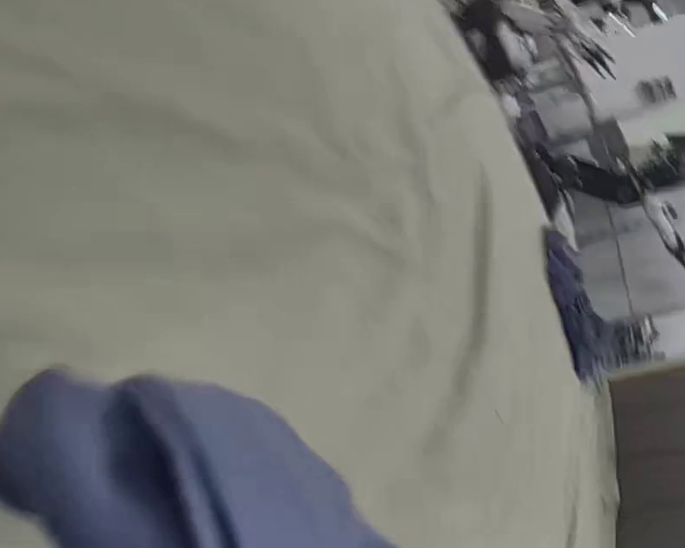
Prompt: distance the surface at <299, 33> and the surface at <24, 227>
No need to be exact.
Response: about 0.26 meters

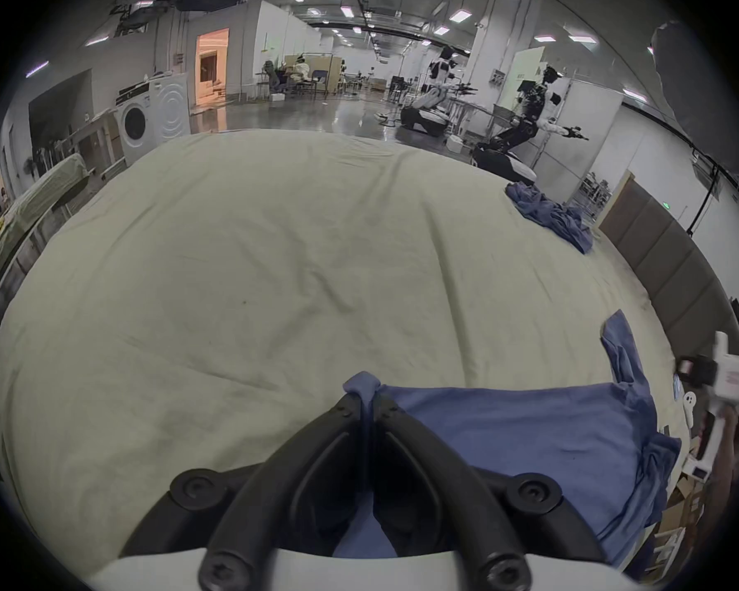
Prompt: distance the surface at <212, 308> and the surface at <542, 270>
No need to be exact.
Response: about 0.48 meters

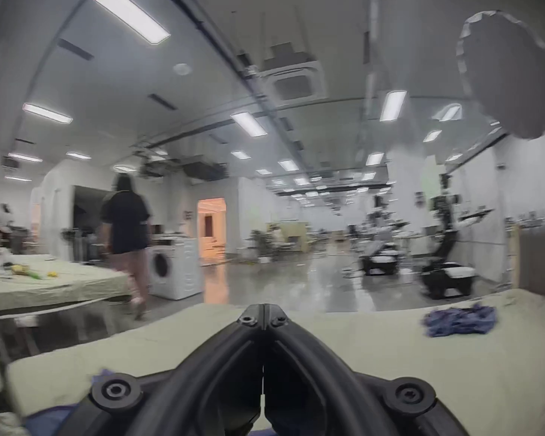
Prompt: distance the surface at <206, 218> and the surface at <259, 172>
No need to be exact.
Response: about 2.65 meters

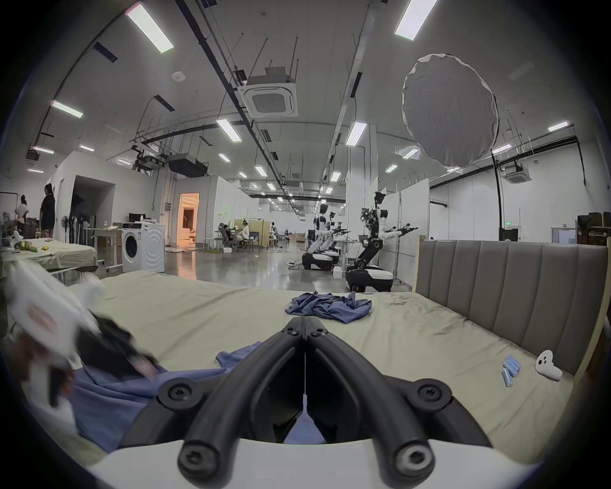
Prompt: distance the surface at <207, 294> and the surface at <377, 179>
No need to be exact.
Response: about 3.90 meters

